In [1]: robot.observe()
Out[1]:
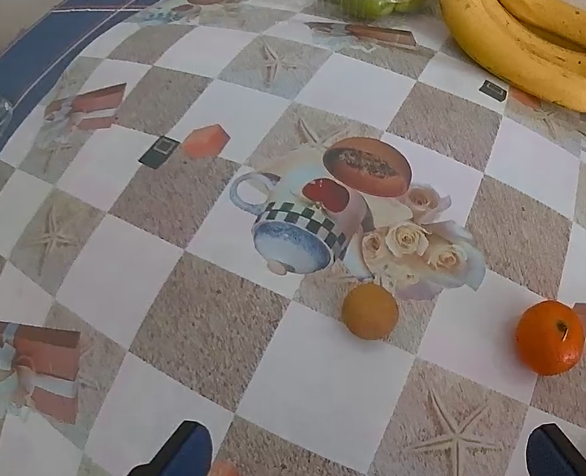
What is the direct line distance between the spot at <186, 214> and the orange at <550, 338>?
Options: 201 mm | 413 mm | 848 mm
201 mm
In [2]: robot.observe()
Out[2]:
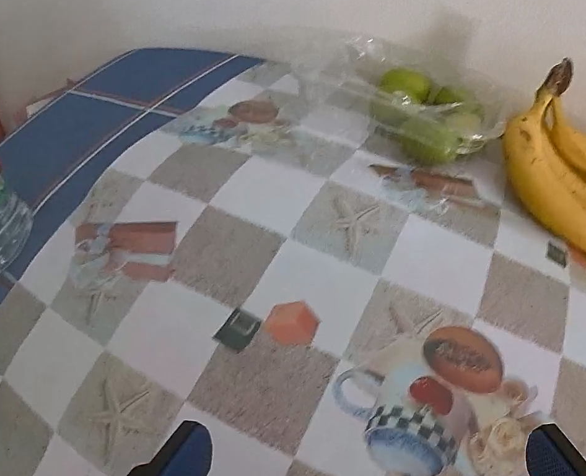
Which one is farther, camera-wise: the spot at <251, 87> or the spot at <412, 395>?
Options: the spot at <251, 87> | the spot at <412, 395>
the spot at <251, 87>
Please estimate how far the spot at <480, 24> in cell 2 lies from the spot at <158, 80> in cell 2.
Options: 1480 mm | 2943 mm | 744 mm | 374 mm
374 mm
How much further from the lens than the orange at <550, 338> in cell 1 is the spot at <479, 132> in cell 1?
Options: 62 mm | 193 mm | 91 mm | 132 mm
91 mm
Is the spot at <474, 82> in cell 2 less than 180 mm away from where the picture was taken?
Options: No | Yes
No
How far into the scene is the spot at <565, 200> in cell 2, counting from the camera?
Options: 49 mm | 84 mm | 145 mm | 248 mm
248 mm
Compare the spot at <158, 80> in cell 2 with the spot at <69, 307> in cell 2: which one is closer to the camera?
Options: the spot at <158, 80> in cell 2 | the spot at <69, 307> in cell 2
the spot at <69, 307> in cell 2
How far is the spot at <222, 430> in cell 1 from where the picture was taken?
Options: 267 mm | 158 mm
158 mm
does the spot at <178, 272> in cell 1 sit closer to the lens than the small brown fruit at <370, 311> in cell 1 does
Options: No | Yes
No
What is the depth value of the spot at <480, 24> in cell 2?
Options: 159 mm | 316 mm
316 mm
